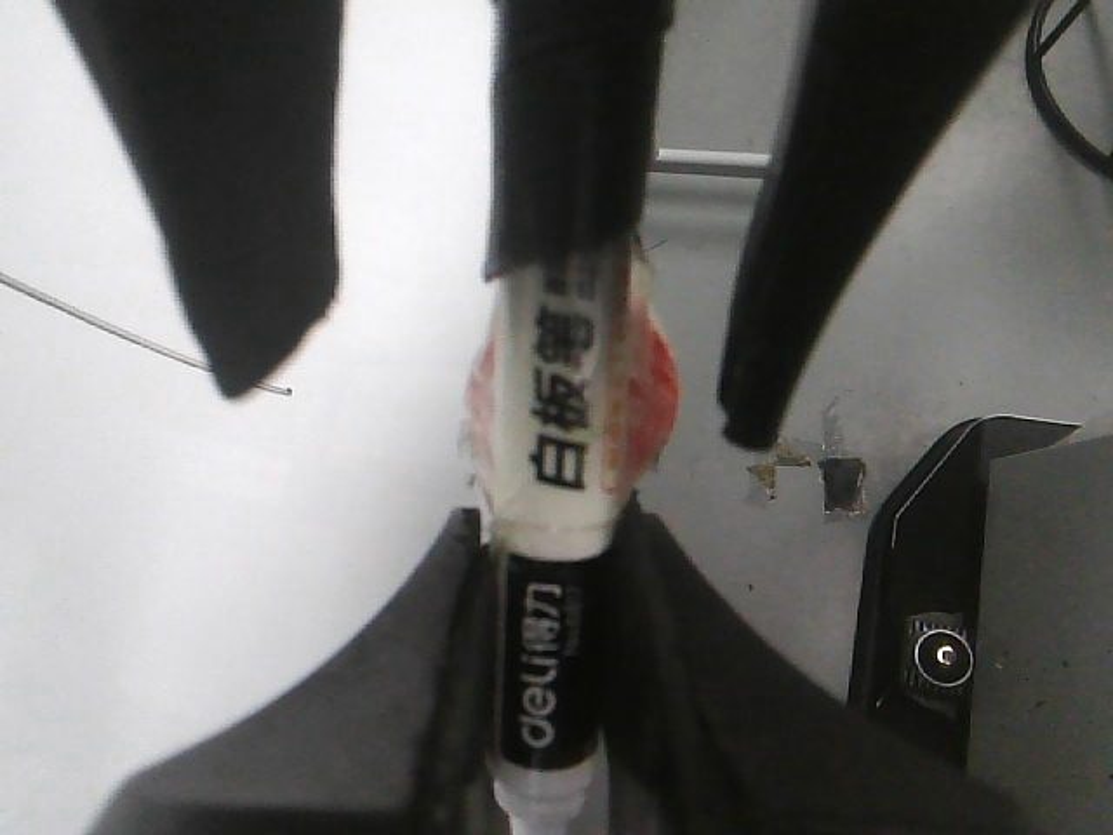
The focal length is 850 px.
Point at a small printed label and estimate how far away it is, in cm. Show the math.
Location: (550, 630)
Opposite edges: (504, 661), (599, 665)
Size in pixels = sqrt((599 - 504)^2 + (665 - 661)^2) = 95 px
Physical size ≈ 1.1 cm
Depth = focal length * physical size / size in pixels = 850 * 1.1 / 95 = 9.8 cm
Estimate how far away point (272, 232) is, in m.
0.10
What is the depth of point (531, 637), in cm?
10.0
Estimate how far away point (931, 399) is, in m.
1.02
